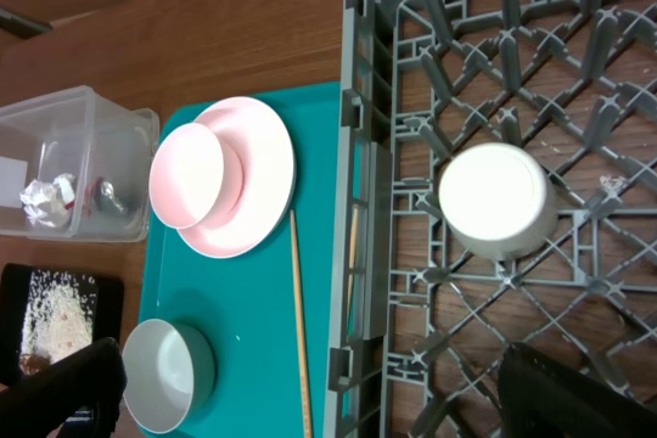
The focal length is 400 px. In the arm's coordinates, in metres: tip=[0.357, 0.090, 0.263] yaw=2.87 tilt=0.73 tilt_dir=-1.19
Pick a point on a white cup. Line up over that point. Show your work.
White cup: at (498, 195)
Spot straight below the gripper: (461, 298)
Gap right in the picture: about 0.036 m
Gap up in the picture: about 0.064 m
Picture right, in the arm's axes = (cos(yaw), sin(yaw)) = (cos(2.87), sin(2.87)) = (-0.963, 0.268)
Picture up, in the arm's axes = (-sin(yaw), cos(yaw)) = (-0.268, -0.963)
Move = gap right * picture right + gap up * picture up = 0.036 * (-0.963, 0.268) + 0.064 * (-0.268, -0.963) = (-0.052, -0.052) m
New position = tip + move = (0.357, 0.090) + (-0.052, -0.052) = (0.305, 0.038) m
Length of the move = sqrt((-0.052)^2 + (-0.052)^2) = 0.074 m
Already lined up (within 0.02 m)? 0.074 >= 0.02, so no
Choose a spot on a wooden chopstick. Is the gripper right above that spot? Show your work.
Wooden chopstick: at (295, 243)
Spot straight below the gripper: (461, 298)
Gap right in the picture: about -0.163 m
Gap up in the picture: about 0.049 m
Picture right, in the arm's axes = (cos(yaw), sin(yaw)) = (cos(2.87), sin(2.87)) = (-0.963, 0.268)
Picture up, in the arm's axes = (-sin(yaw), cos(yaw)) = (-0.268, -0.963)
Move = gap right * picture right + gap up * picture up = -0.163 * (-0.963, 0.268) + 0.049 * (-0.268, -0.963) = (0.144, -0.091) m
New position = tip + move = (0.357, 0.090) + (0.144, -0.091) = (0.501, -0.001) m
Length of the move = sqrt(0.144^2 + (-0.091)^2) = 0.170 m
Lined up (within 0.02 m)? 0.170 >= 0.02, so no
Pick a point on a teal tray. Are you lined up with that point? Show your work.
Teal tray: at (224, 296)
Spot straight below the gripper: (461, 298)
Gap right in the picture: about -0.259 m
Gap up in the picture: about -0.009 m
Picture right, in the arm's axes = (cos(yaw), sin(yaw)) = (cos(2.87), sin(2.87)) = (-0.963, 0.268)
Picture up, in the arm's axes = (-sin(yaw), cos(yaw)) = (-0.268, -0.963)
Move = gap right * picture right + gap up * picture up = -0.259 * (-0.963, 0.268) + (-0.009) * (-0.268, -0.963) = (0.252, -0.061) m
New position = tip + move = (0.357, 0.090) + (0.252, -0.061) = (0.609, 0.029) m
Length of the move = sqrt(0.252^2 + (-0.061)^2) = 0.259 m
Lined up (within 0.02 m)? 0.259 >= 0.02, so no
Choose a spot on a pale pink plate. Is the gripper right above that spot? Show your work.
Pale pink plate: at (246, 125)
Spot straight below the gripper: (461, 298)
Gap right in the picture: about -0.228 m
Gap up in the picture: about 0.187 m
Picture right, in the arm's axes = (cos(yaw), sin(yaw)) = (cos(2.87), sin(2.87)) = (-0.963, 0.268)
Picture up, in the arm's axes = (-sin(yaw), cos(yaw)) = (-0.268, -0.963)
Move = gap right * picture right + gap up * picture up = -0.228 * (-0.963, 0.268) + 0.187 * (-0.268, -0.963) = (0.169, -0.241) m
New position = tip + move = (0.357, 0.090) + (0.169, -0.241) = (0.526, -0.151) m
Length of the move = sqrt(0.169^2 + (-0.241)^2) = 0.294 m
Lined up (within 0.02 m)? 0.294 >= 0.02, so no
